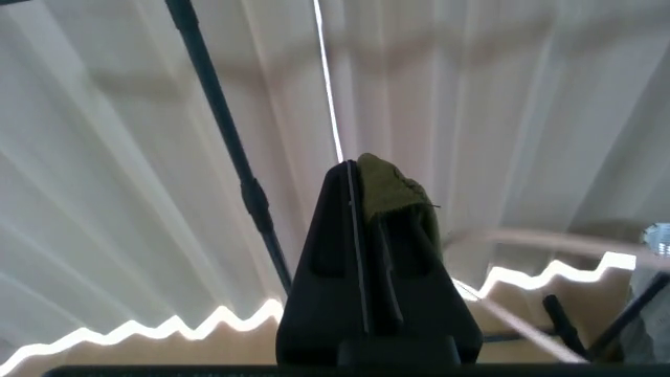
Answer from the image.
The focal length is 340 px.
Please verify whether the lens is less than 0.69 m from the spot at (527,347). Answer: No
the depth at the spot at (409,29)? Answer: The depth is 0.506 m.
Determine whether the spot at (540,47) or the spot at (512,275) is closer to the camera. Answer: Pretty sure it's the spot at (540,47).
For this image, determine the depth of the spot at (45,217). Answer: Depth: 0.708 m.
The spot at (114,303) is how far from the spot at (527,347)? Answer: approx 1.227 m
how far is the spot at (259,305) from the spot at (540,47) in real life Answer: About 0.965 m apart.
